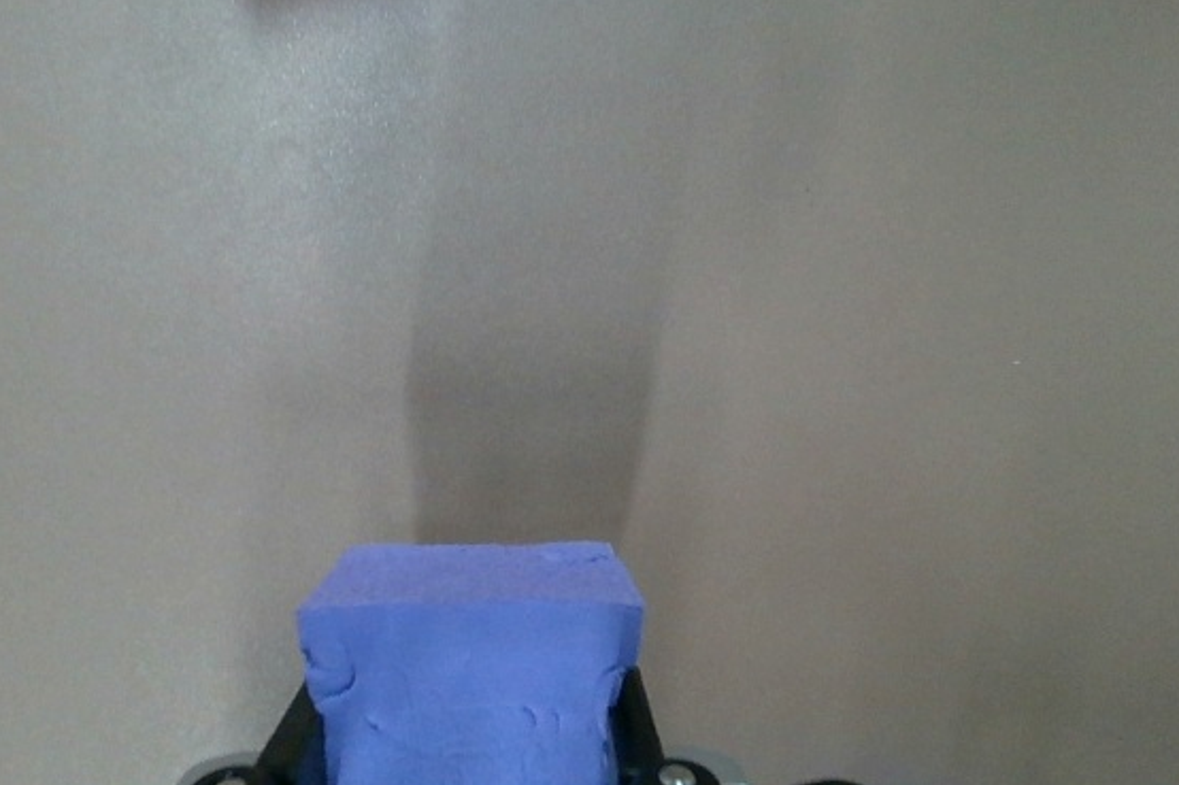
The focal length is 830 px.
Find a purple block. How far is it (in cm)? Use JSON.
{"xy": [465, 664], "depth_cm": 13.6}
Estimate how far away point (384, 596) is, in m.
0.138
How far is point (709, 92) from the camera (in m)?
0.241
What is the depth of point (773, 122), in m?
0.245
